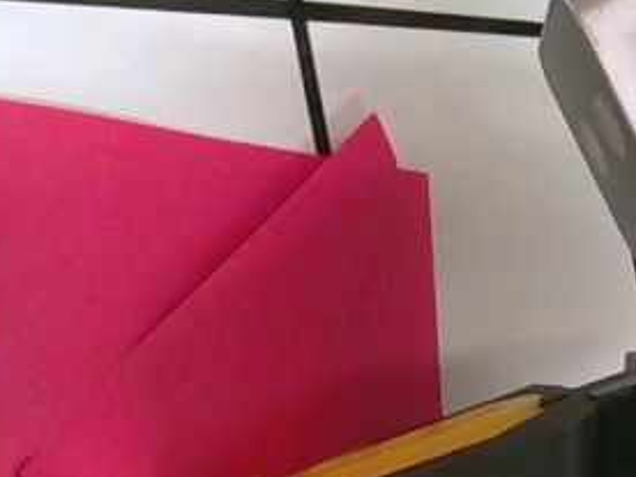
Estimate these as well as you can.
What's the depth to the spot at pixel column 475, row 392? 19.5 centimetres or so.
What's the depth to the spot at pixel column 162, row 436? 14.9 centimetres or so.
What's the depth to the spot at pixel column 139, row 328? 15.1 centimetres or so.
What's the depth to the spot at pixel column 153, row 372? 15.0 centimetres or so.
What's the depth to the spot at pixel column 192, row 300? 15.7 centimetres or so.
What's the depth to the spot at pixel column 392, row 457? 13.5 centimetres or so.
